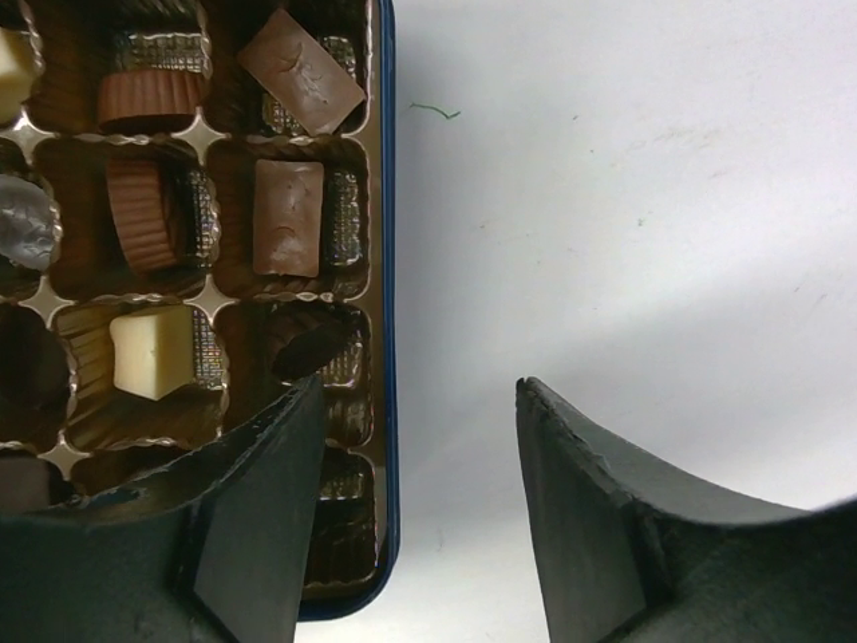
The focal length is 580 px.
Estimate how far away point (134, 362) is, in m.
0.179
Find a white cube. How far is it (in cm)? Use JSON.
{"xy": [150, 334], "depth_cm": 17.8}
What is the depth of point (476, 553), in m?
0.230
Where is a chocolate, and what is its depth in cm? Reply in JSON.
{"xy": [296, 70], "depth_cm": 17.3}
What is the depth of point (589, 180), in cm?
20.7
